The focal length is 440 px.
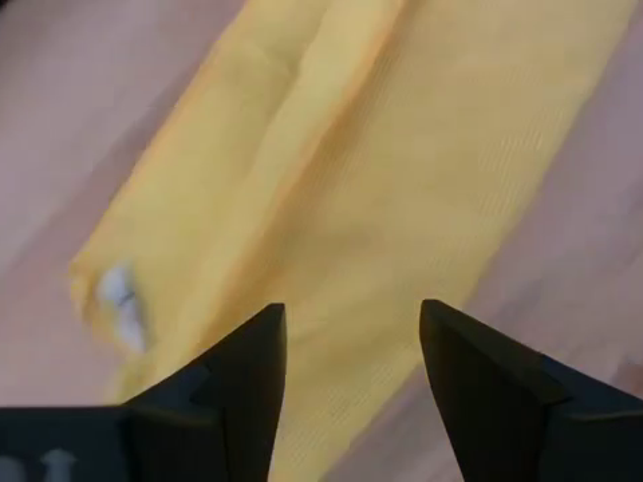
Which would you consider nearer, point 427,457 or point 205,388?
point 205,388

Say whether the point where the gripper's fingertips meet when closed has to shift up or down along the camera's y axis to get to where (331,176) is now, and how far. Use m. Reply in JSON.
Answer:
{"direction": "up", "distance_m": 0.048}

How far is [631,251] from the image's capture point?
0.576ft

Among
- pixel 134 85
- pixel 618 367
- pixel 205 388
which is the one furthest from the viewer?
pixel 134 85

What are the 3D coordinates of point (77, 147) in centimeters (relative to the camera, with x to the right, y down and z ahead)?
(-11.7, -4.4, 20.3)

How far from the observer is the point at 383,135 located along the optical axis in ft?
0.618

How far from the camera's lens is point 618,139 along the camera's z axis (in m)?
0.179

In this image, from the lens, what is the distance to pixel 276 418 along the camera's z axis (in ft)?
0.295

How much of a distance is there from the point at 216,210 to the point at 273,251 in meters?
0.032

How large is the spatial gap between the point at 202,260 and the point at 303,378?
6.7cm

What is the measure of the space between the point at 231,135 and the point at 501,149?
11.7cm

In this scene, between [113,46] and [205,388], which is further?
[113,46]

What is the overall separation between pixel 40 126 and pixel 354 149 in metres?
0.152

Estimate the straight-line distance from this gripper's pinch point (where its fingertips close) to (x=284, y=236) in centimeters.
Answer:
8.5

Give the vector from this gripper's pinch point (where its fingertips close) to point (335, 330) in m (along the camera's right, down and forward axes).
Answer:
(-0.002, 0.017, 0.074)

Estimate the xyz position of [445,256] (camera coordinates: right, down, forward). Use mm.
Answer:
(52, 6, 182)

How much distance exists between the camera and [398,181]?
7.33 inches

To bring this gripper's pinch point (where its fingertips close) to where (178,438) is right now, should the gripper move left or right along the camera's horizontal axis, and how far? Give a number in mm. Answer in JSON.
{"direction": "left", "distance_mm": 22}

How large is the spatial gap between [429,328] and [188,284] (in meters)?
0.125

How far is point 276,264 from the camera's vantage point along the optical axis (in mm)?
188

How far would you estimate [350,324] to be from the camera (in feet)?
0.603

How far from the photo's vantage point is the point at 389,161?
0.187m

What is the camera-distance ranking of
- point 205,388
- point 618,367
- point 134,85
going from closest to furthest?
1. point 205,388
2. point 618,367
3. point 134,85

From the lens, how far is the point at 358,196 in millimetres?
187

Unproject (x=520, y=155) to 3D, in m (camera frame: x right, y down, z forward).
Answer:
(0.082, -0.035, 0.182)

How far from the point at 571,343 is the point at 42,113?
0.260 meters
